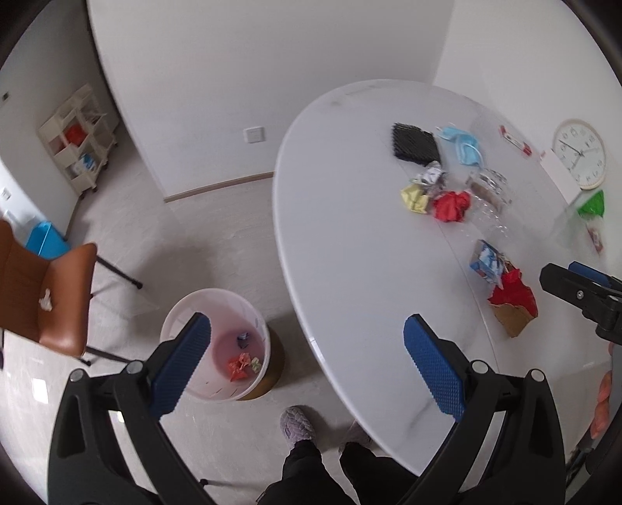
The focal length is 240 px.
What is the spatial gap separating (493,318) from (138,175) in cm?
214.7

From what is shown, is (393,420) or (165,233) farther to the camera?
(165,233)

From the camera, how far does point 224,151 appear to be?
1.187 metres

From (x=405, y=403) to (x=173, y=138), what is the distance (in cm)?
135.3

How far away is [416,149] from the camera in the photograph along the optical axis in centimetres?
40.7

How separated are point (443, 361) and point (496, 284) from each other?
300 millimetres

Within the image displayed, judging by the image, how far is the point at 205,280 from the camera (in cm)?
109.8

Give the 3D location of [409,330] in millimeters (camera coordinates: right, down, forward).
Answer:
(51, 38, 105)

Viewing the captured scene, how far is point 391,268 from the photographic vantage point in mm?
302

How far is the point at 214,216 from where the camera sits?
1284mm

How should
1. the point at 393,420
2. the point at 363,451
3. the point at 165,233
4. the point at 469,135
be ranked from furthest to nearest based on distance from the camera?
1. the point at 165,233
2. the point at 363,451
3. the point at 469,135
4. the point at 393,420

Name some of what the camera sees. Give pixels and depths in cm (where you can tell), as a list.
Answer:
- pale waste bin [217, 342]: 68.3 cm
- small white crumpled wad [46, 301]

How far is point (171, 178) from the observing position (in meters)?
1.219

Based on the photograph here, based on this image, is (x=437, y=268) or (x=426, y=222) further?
(x=426, y=222)

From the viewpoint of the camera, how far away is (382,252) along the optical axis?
313mm

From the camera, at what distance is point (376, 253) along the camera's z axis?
1.024ft

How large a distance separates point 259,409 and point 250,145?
130.1 cm

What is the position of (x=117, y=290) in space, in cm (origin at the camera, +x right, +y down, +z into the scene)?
(-108.2, 21.3, 104.1)
